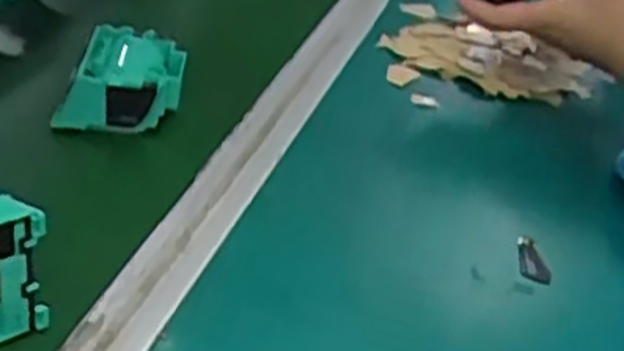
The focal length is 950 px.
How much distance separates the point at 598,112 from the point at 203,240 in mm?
312

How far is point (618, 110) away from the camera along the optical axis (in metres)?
0.653

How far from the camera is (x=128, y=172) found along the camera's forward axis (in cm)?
59.5

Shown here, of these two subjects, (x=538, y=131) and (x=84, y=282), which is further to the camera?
(x=538, y=131)

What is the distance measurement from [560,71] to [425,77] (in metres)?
0.106

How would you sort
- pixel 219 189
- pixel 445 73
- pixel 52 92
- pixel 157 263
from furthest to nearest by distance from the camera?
1. pixel 445 73
2. pixel 52 92
3. pixel 219 189
4. pixel 157 263

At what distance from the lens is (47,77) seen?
653 mm

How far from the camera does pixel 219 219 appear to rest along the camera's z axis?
53.8 centimetres

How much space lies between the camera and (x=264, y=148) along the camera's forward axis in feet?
2.016

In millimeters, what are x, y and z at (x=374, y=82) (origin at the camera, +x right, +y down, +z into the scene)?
(45, -67, 686)

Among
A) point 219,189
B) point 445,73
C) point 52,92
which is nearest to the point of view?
point 219,189

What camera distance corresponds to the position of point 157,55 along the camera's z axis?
2.019 feet

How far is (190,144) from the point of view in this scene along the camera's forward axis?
613 millimetres

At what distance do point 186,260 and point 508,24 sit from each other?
314 mm

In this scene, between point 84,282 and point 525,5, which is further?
point 525,5

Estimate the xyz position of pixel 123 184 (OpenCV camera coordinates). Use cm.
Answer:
(-11.9, 0.6, 59.4)

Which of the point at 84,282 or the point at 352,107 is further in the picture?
the point at 352,107

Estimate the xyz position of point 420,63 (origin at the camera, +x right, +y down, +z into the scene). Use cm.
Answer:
(8.2, -8.5, 72.5)

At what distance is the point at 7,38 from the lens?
0.707 meters

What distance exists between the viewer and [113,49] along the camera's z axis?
61.1cm

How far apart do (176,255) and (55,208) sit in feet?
0.377

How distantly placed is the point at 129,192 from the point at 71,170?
3.9 centimetres

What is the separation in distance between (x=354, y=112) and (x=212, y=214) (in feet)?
0.541
